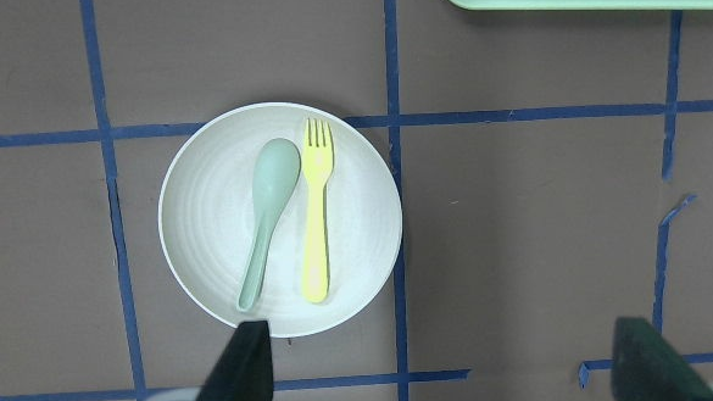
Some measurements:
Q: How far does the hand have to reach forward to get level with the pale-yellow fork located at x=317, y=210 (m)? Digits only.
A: 0.318
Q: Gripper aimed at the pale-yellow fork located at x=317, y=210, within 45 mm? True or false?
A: False
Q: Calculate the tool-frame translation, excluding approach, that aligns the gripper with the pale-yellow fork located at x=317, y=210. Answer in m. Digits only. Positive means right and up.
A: -0.088, -0.040
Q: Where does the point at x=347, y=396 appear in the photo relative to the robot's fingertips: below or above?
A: Below
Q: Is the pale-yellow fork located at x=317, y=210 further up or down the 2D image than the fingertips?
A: Up
